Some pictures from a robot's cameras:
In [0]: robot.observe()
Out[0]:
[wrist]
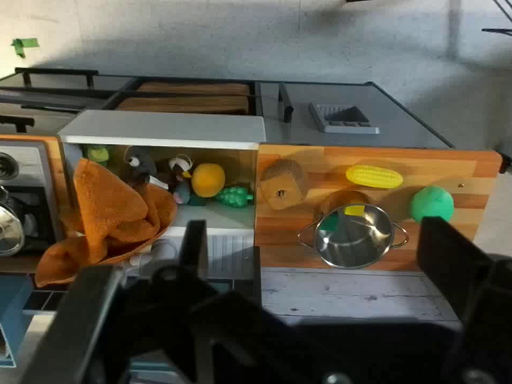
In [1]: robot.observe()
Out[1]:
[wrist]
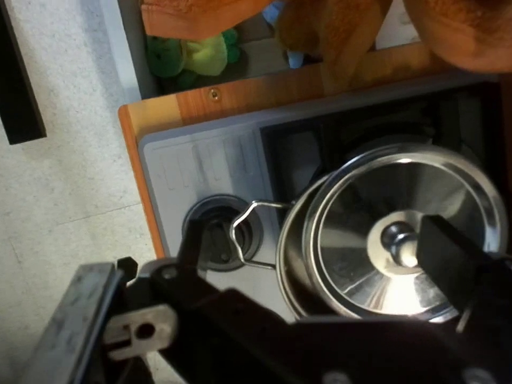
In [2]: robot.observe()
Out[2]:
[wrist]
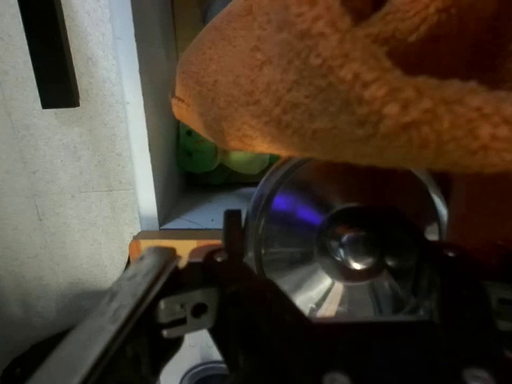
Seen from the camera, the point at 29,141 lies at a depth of 776 mm.
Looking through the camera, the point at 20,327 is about 946 mm away.
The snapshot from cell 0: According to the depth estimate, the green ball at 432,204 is 618 mm from the camera.
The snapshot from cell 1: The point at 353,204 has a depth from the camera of 184 mm.
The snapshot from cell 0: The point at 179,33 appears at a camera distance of 997 mm.
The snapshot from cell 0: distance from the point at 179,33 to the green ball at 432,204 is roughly 739 mm
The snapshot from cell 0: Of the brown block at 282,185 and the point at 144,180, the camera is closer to the brown block at 282,185.
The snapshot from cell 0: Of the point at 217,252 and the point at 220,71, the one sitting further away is the point at 220,71.
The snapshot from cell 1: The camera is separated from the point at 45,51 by 735 mm.
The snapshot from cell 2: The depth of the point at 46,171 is 795 mm.
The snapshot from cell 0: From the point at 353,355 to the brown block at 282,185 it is 501 mm.
